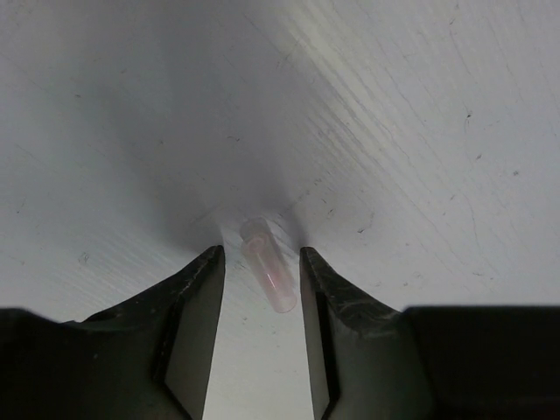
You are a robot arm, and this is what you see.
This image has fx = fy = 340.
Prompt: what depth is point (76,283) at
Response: 15.3 cm

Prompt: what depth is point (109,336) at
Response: 4.8 cm

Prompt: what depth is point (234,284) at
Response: 16.1 cm

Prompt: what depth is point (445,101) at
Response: 12.3 cm

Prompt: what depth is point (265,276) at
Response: 16.0 cm

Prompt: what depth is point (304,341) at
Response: 18.6 cm

